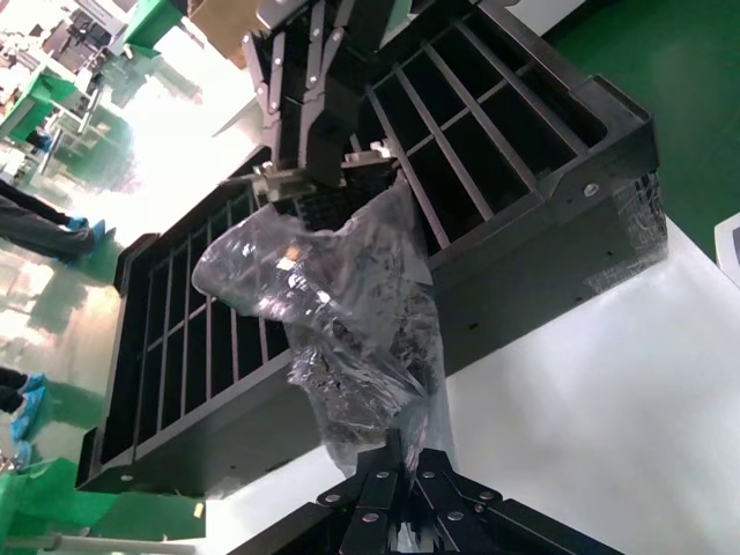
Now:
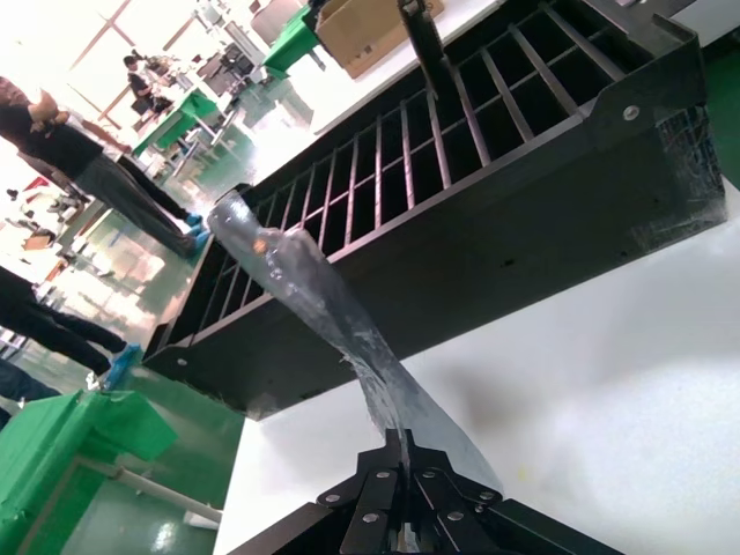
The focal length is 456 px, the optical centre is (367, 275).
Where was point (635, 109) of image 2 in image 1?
[595, 186]
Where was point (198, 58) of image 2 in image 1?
[38, 29]
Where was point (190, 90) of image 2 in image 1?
[37, 70]
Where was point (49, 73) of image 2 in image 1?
out of view
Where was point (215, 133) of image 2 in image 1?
[81, 118]
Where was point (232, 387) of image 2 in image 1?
[189, 482]
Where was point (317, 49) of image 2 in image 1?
[185, 20]
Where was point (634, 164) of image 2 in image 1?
[591, 228]
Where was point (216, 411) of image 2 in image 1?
hidden
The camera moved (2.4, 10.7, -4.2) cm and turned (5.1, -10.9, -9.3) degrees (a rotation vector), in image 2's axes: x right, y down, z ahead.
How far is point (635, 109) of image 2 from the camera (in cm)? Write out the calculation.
Same point in image 1: (595, 186)
Lens distortion: small
Without the rotation = (595, 186) rotated by (-5.1, 10.9, 9.3) degrees = (723, 269)
Shift in y = 269 − 109 = 160 px
Pixels from centre = 269 − 275 = -6 px
Depth = (focal length × move down − pixels from centre × move ahead) ÷ shift = (456 × 10.7 − (-6) × (-4.2)) ÷ 160 = (4879.2 − 25.2) ÷ 160 = 4854 ÷ 160 = 30.3 cm
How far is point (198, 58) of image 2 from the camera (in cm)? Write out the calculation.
Same point in image 1: (38, 29)
Lens distortion: small
Without the rotation = (38, 29) rotated by (-5.1, 10.9, 9.3) degrees = (199, 64)
Shift in y = 64 − 58 = 6 px, too small to triangulate
Estimated depth ≈ 675.6 cm
